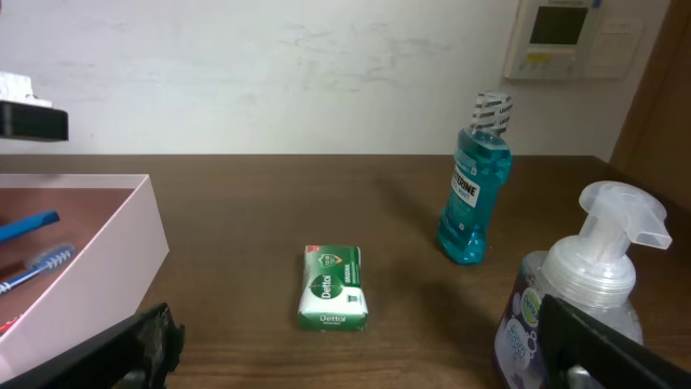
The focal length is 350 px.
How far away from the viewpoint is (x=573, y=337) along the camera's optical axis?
2.85 inches

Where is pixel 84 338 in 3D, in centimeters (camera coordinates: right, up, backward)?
(-16.5, -9.3, -22.2)

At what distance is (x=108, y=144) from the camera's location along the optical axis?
1.936 feet

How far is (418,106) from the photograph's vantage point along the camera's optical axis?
604 millimetres

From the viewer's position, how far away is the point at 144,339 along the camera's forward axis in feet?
0.252

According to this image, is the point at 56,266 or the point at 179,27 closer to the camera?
the point at 56,266

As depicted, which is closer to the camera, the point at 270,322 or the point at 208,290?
the point at 270,322

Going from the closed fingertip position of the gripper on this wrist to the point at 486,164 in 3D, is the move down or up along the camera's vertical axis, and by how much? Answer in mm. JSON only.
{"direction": "up", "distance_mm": 61}

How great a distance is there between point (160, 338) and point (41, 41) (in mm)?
634

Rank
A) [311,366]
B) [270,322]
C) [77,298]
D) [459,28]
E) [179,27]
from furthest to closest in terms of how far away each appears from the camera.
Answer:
[459,28] > [179,27] > [270,322] > [311,366] > [77,298]

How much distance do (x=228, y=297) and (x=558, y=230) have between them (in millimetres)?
406

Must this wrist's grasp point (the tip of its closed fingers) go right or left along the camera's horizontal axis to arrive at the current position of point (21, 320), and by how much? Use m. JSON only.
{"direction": "left", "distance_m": 0.155}

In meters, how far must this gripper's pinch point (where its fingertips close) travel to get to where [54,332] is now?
0.191

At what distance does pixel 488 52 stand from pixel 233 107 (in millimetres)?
428

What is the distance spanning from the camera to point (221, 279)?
1.137ft

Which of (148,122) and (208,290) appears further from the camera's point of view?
(148,122)

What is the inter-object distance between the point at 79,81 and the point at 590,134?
0.892 m

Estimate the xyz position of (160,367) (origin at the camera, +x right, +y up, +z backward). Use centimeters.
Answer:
(-4.4, -4.2, -8.4)

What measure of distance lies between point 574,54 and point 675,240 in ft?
1.057

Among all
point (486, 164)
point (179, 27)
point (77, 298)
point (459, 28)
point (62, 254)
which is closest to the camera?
point (77, 298)

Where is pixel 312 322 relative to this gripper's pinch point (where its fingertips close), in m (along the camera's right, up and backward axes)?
(-0.025, -0.072, -0.195)

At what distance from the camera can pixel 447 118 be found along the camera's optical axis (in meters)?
0.620

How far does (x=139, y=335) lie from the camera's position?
0.249 ft

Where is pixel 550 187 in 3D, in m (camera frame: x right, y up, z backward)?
(0.332, 0.009, -0.557)

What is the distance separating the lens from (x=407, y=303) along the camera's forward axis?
1.079 ft

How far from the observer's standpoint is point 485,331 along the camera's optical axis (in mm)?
304

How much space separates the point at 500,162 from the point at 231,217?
1.037 feet
